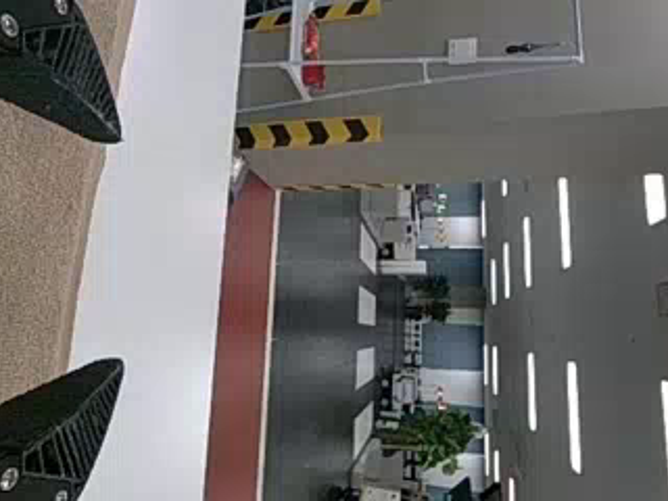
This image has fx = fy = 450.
depth to the point at (x=420, y=293):
1250 cm
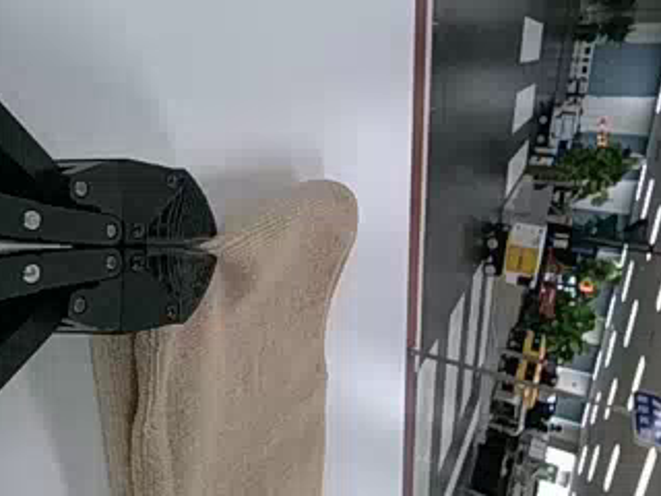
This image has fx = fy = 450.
depth to the point at (x=494, y=339):
739 cm
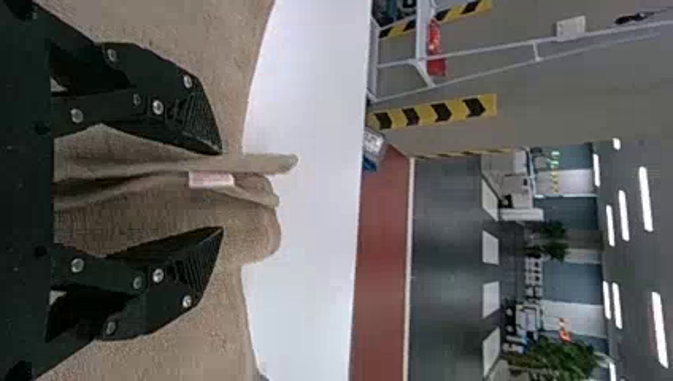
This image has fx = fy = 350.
depth to the small pale tag at pixel (x=211, y=180):
25 cm
